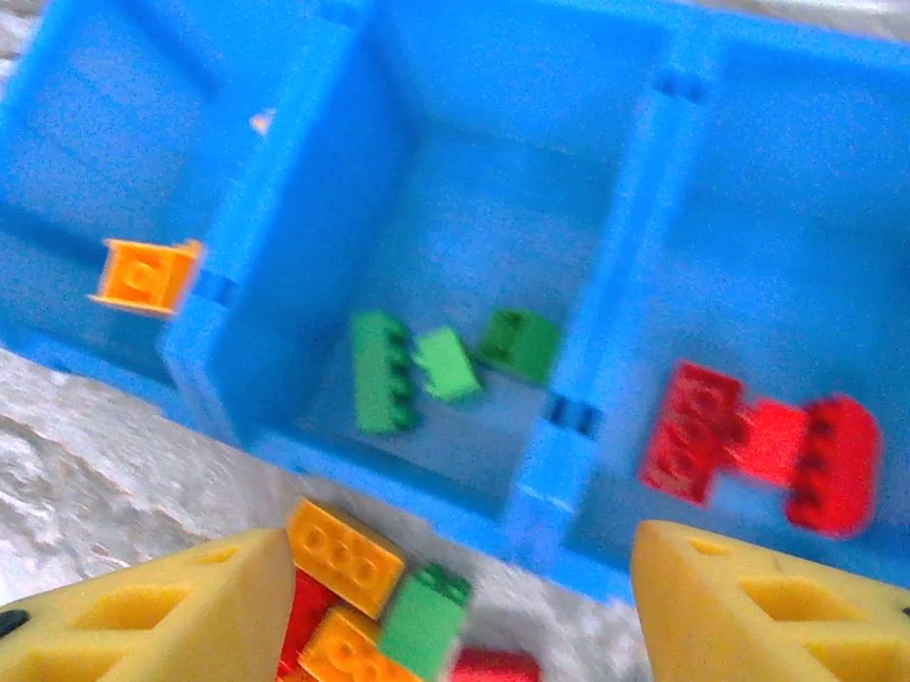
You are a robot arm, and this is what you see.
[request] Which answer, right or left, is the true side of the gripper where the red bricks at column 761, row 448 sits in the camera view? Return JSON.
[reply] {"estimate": "right"}
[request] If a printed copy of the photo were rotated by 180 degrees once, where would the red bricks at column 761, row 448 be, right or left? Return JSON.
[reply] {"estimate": "left"}
